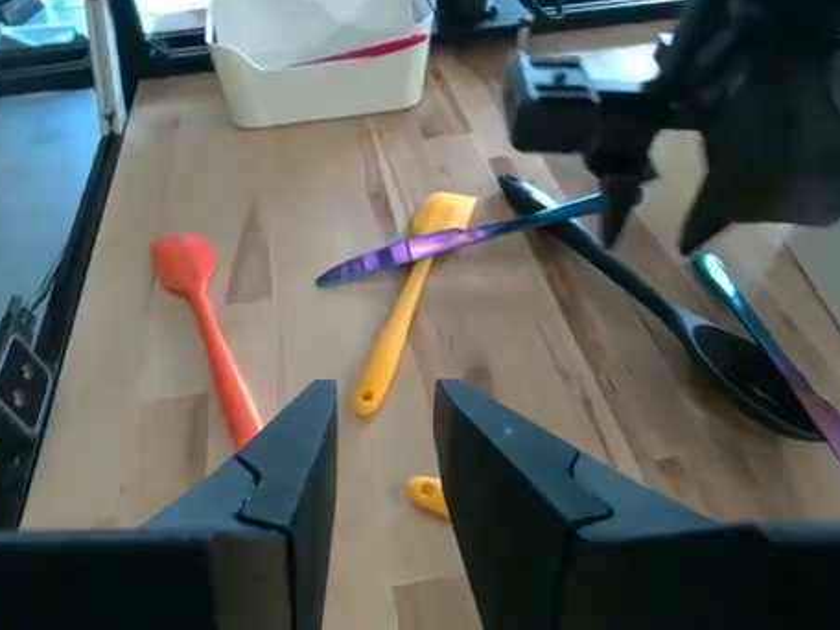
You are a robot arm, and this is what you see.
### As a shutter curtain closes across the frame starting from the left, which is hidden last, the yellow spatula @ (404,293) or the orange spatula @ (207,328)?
the yellow spatula

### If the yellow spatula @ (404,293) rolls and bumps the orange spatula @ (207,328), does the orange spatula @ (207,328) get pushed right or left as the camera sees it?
left

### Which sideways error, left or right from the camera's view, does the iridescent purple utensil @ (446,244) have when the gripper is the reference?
right

